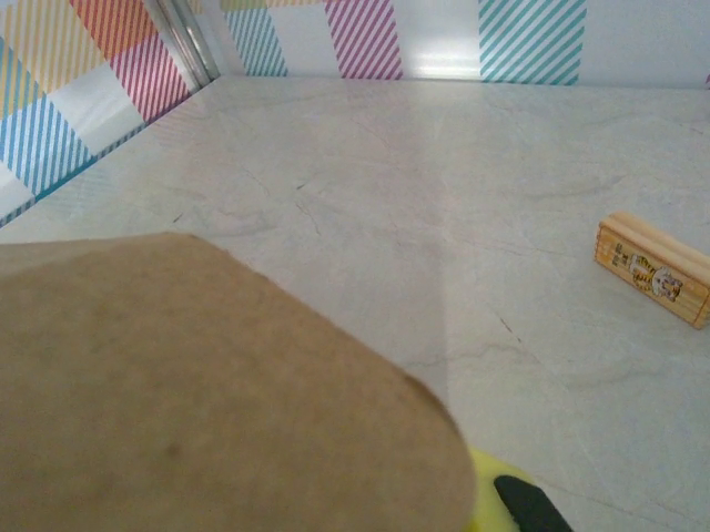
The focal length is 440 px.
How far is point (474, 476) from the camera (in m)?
0.07
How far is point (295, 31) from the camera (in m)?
0.51
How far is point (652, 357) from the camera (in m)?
0.20
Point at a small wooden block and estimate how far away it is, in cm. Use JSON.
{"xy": [669, 270], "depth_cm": 19.6}
